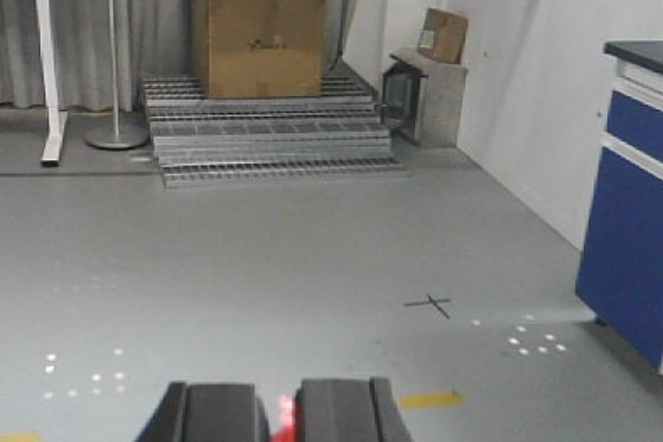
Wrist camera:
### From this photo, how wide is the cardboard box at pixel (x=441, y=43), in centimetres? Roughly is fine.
20 centimetres, roughly.

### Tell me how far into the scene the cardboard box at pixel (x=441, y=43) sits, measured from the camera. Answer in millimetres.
Its depth is about 3498 millimetres.

